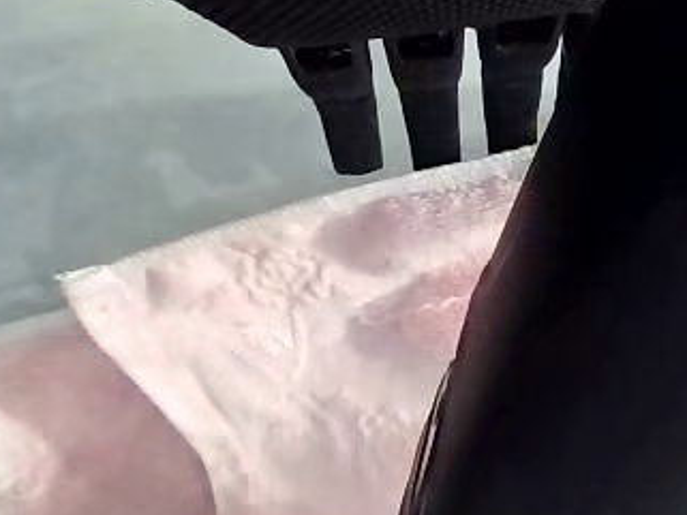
[request] closest to cam between the surface at (317,366) and the surface at (551,505)?
[reply] The surface at (551,505).
[request] closest to cam between the surface at (142,201) and the surface at (373,486)?
[reply] The surface at (373,486).
[request] closest to cam between the surface at (187,131) and the surface at (613,285)?
[reply] The surface at (613,285).
[request] Find the distance between the surface at (185,107) and the camera. Use cm.
[reply] Roughly 31.3 centimetres.
